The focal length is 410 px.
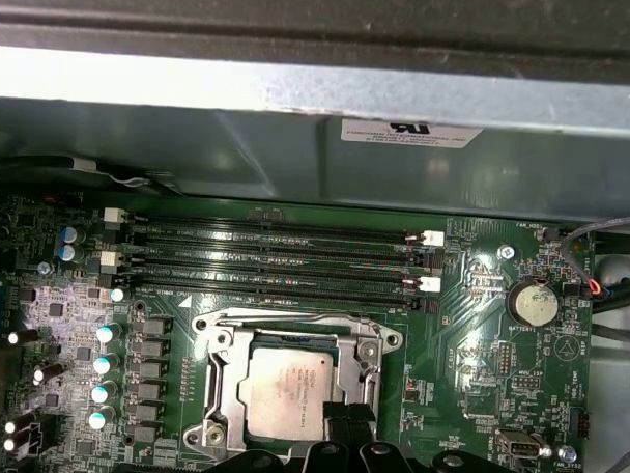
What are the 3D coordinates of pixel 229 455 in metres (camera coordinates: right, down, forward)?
(-0.041, 0.105, 0.193)

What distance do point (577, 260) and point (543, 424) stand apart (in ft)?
0.27

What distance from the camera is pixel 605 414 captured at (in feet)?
0.68

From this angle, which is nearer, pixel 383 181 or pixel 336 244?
pixel 383 181

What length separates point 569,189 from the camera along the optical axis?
134 mm

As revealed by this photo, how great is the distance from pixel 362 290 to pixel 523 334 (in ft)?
0.27

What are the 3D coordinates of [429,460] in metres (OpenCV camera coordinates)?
(0.056, 0.108, 0.195)

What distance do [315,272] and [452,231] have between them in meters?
0.07

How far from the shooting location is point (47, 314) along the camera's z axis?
20.4 cm

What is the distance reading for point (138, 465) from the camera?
0.20 meters

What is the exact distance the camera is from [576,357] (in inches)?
7.72

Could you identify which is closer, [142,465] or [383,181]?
[383,181]

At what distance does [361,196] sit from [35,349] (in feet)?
0.58

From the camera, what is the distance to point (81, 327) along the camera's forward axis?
0.20 m

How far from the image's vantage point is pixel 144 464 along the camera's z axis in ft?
0.65

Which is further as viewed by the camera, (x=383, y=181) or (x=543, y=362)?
(x=543, y=362)

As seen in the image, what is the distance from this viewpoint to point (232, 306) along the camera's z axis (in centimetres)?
20.1
